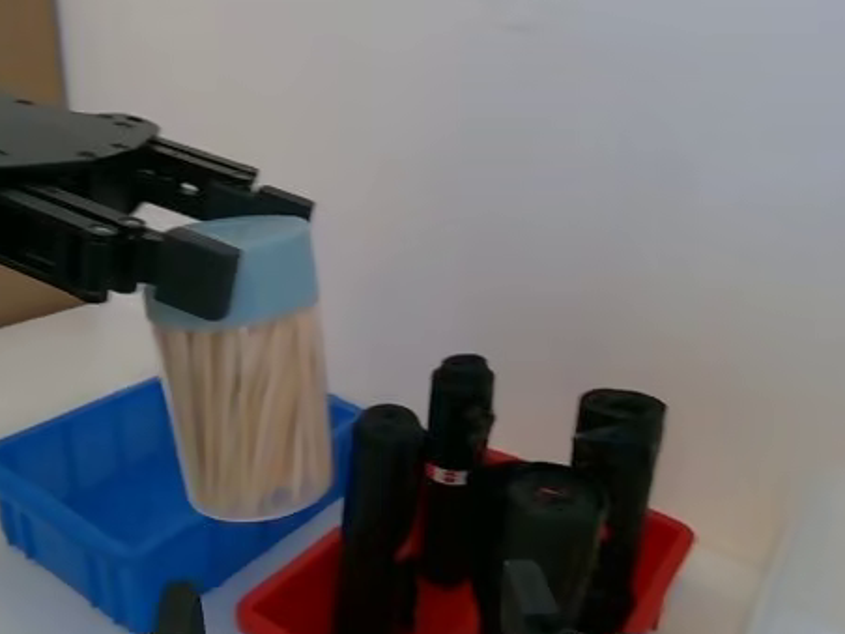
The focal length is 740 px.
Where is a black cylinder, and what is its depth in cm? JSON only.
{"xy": [372, 601], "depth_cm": 40.1}
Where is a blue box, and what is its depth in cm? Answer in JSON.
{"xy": [86, 483], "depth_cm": 57.7}
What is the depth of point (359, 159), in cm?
63.9
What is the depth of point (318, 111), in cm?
65.0
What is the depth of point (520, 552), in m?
0.32
